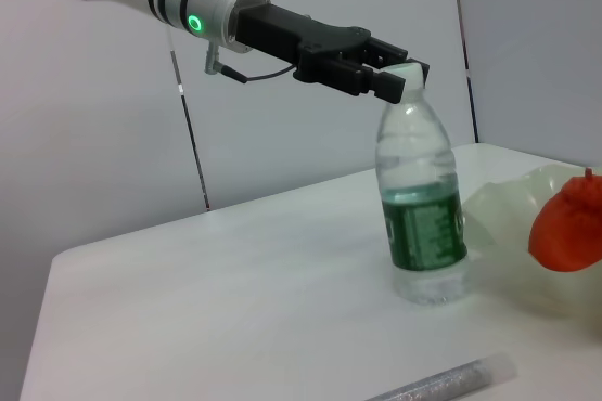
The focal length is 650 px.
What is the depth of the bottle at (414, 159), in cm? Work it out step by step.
True span ≈ 18.1 cm
Opposite edges: (400, 65), (437, 303)
Span in pixels = √((437 − 400)² + (303 − 65)²) = 241 px
Depth = focal length × true span / span in pixels = 650 × 18.1 / 241 = 48.8 cm
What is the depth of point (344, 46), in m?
0.476
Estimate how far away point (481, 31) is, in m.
0.915
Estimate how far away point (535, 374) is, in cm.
39.2
